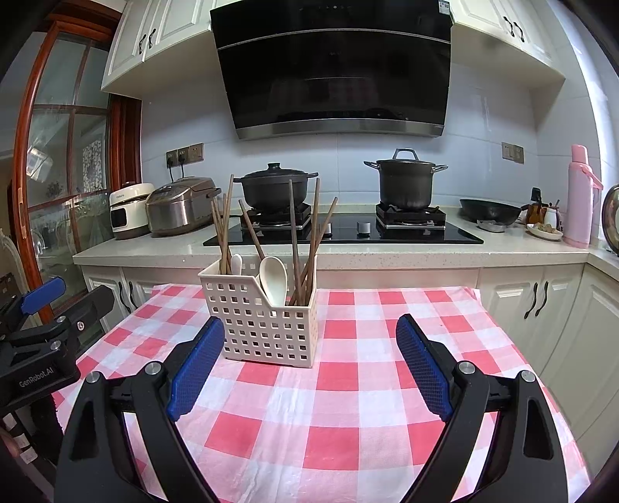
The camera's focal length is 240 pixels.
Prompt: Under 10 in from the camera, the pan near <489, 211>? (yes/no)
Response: no

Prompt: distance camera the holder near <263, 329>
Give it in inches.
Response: 12.0 in

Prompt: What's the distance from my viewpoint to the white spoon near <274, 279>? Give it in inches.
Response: 12.4 in

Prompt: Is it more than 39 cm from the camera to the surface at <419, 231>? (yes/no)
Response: yes

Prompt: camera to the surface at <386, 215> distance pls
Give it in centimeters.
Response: 71.1 cm

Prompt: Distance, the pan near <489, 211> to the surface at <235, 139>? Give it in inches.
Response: 47.2 in

